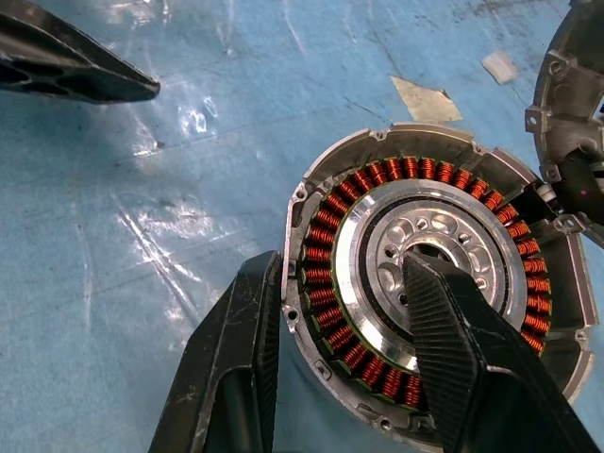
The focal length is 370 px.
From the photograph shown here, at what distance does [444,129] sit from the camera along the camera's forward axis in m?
0.12

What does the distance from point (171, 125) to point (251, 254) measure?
0.06 metres

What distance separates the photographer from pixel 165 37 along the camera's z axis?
0.522ft

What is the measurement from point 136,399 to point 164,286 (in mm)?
35

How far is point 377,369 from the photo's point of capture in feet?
0.31

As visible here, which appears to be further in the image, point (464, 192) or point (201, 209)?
point (201, 209)

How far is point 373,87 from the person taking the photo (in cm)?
16.9

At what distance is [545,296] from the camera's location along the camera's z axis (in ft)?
0.35

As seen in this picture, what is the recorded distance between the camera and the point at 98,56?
0.337ft

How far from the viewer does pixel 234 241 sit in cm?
13.3

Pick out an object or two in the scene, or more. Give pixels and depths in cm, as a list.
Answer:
- motor housing [378, 175]: 11.2 cm

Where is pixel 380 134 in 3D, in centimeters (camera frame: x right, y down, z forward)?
(2.5, -2.8, 11.3)

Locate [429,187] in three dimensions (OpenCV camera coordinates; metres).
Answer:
(0.040, -0.012, 0.111)

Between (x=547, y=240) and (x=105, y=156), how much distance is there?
15.1 centimetres

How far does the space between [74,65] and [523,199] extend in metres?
0.14

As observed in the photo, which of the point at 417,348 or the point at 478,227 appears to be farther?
the point at 478,227

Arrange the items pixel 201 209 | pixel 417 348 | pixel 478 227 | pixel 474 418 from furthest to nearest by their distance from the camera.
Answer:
pixel 201 209 → pixel 478 227 → pixel 417 348 → pixel 474 418

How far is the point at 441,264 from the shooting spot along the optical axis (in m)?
0.09
